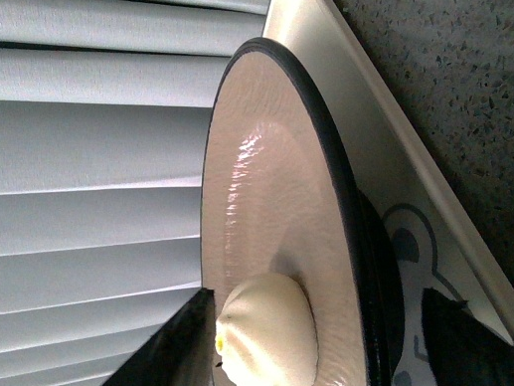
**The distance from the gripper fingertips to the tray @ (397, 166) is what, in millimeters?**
approx. 67 mm

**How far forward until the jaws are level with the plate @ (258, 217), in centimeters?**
approx. 13.0 cm

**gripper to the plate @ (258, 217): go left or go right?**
left

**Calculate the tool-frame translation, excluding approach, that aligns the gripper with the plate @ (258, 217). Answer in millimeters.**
left by 20 mm, down by 54 mm

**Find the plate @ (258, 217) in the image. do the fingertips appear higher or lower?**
lower

